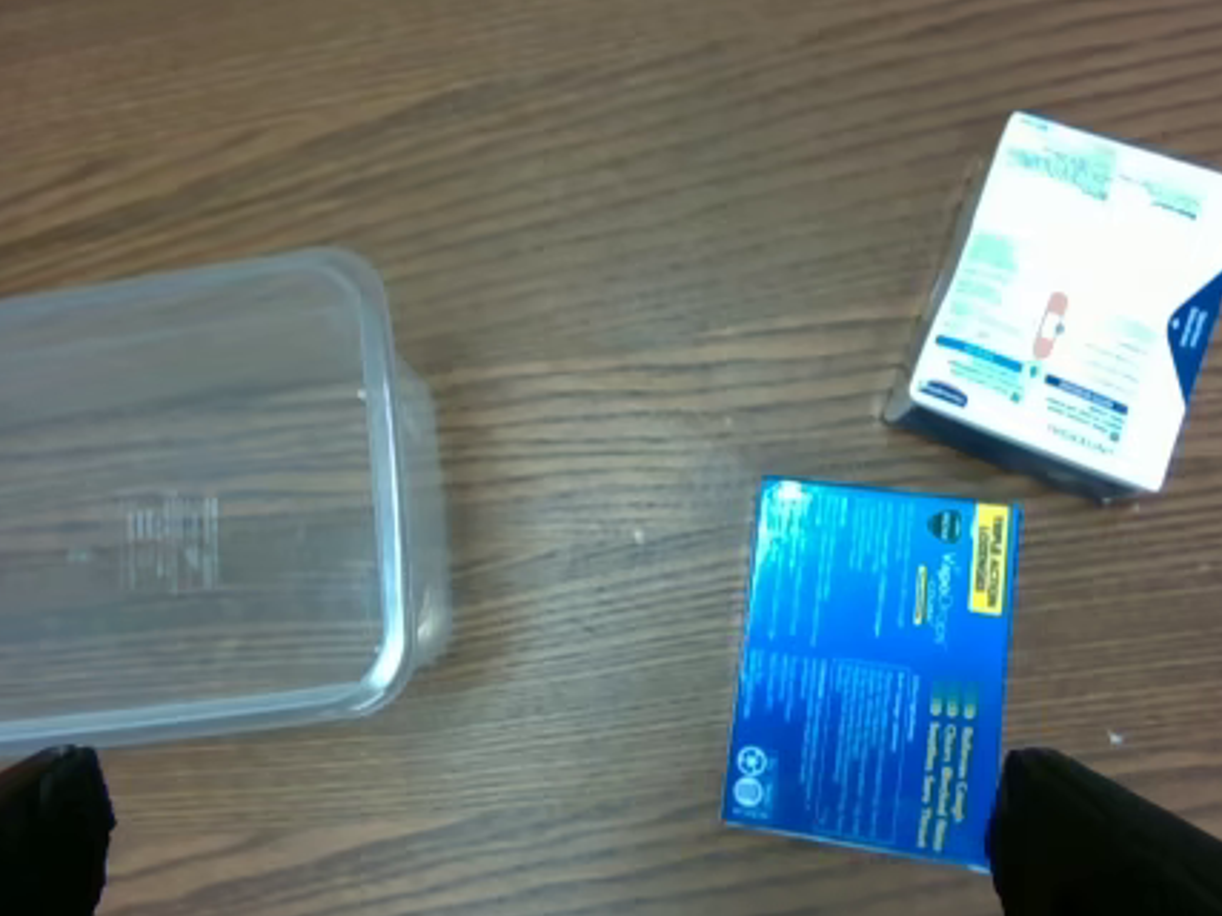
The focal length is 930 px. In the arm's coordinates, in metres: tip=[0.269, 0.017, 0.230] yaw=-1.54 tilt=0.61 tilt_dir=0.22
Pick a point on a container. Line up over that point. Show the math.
Container: at (133, 565)
Where the gripper would land: (625, 673)
Gap right in the picture ≈ -0.194 m
Gap up in the picture ≈ 0.039 m
Picture right, in the arm's axes = (cos(yaw), sin(yaw)) = (cos(-1.54), sin(-1.54)) = (0.031, -1.000)
Picture up, in the arm's axes = (-sin(yaw), cos(yaw)) = (1.000, 0.031)
Move = gap right · picture right + gap up · picture up = -0.194 · (0.031, -1.000) + 0.039 · (1.000, 0.031) = (0.033, 0.195) m
New position = tip + move = (0.269, 0.017) + (0.033, 0.195) = (0.302, 0.212) m
Distance to move = √(0.033² + 0.195²) = 0.198 m
Lined up to begin with (within 0.02 m)? 0.198 ≥ 0.02, so no
